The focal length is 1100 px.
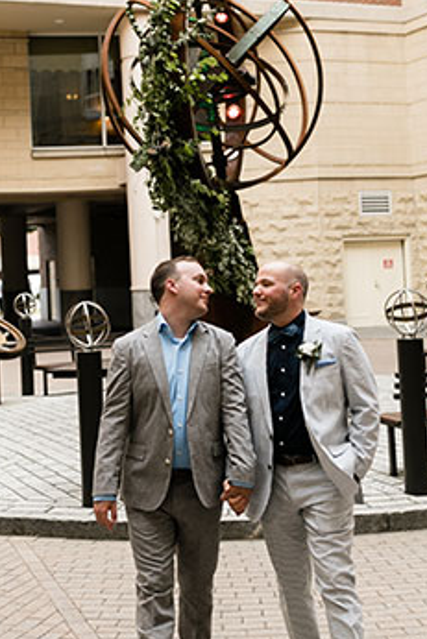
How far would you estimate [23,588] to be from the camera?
6.65 m

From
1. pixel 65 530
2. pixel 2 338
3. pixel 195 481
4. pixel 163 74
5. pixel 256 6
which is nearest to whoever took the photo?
pixel 195 481

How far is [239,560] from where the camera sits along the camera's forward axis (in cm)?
729

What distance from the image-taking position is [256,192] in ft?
91.5

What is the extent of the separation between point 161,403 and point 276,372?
0.50 m

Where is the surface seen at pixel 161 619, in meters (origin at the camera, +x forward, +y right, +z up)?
(4.31, -0.20, -1.14)

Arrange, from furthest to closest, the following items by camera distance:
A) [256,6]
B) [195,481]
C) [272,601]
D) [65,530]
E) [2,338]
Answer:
[256,6] → [2,338] → [65,530] → [272,601] → [195,481]

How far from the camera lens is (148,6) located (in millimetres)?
10653

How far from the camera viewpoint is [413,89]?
95.4 feet

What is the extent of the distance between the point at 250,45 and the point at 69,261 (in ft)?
71.4

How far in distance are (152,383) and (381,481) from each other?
5028 mm

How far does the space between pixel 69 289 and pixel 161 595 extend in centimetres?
2765

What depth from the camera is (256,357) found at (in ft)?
15.0

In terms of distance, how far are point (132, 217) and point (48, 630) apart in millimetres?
21500

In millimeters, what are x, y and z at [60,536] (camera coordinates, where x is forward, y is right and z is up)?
(8015, -1101, -1549)

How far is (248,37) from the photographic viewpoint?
34.7 feet

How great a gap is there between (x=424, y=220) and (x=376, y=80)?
3923 millimetres

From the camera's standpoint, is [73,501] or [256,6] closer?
[73,501]

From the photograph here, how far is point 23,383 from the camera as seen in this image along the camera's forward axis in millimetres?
16303

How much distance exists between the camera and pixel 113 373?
4424 mm

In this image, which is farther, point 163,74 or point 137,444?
point 163,74

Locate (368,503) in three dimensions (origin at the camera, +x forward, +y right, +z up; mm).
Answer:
(8150, 1117, -1319)

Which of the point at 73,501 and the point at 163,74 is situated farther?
the point at 163,74
